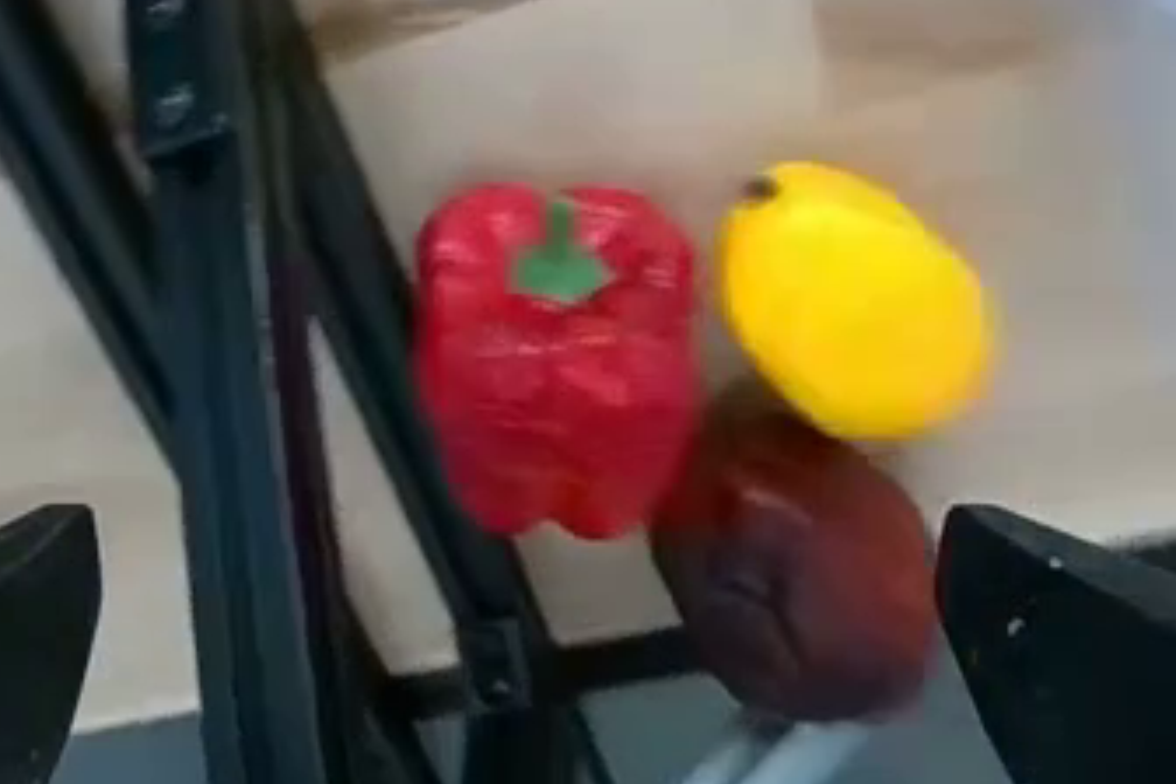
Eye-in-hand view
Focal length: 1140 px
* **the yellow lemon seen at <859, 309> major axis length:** 6.8 centimeters
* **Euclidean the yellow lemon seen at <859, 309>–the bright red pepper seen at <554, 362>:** 6.4 centimeters
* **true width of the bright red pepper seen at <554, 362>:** 6.1 centimeters
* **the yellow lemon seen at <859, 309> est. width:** 4.5 centimeters
